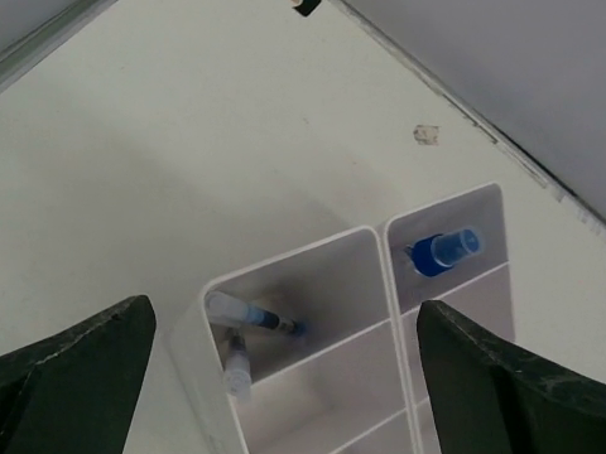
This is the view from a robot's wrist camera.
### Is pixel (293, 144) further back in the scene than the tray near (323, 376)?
Yes

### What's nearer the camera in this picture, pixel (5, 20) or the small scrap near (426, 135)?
pixel (5, 20)

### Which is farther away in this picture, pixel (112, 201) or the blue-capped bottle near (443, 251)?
pixel (112, 201)

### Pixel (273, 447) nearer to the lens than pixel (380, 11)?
Yes

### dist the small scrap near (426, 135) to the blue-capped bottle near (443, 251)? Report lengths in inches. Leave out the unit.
8

